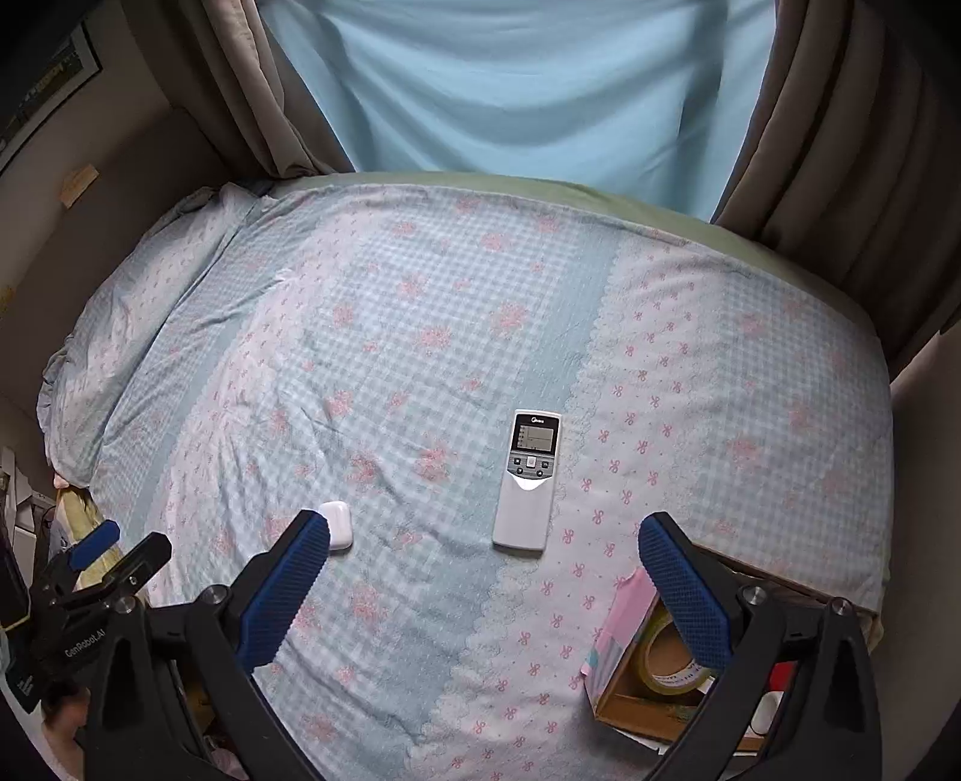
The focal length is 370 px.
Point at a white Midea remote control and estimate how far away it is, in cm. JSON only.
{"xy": [525, 500], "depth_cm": 38.3}
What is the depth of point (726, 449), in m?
0.37
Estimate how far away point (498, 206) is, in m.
0.59
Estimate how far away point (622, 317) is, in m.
0.47
